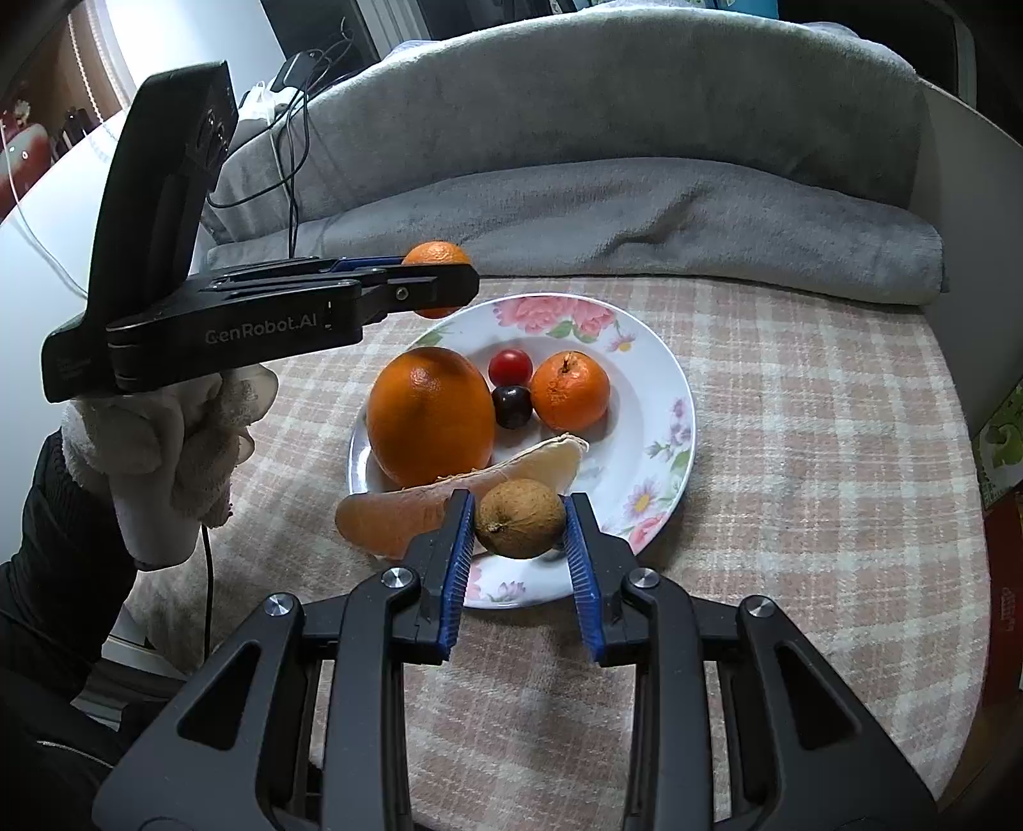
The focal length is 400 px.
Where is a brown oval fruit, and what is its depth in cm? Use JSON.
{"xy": [520, 518], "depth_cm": 10.7}
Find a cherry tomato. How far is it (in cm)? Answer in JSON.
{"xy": [509, 367], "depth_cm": 21.9}
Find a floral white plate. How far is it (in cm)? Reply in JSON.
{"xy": [633, 474], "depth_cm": 16.8}
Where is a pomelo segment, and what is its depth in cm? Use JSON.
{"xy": [378, 523], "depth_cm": 13.9}
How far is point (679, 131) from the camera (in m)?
0.216
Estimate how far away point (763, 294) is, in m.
0.234
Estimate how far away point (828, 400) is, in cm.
17.7
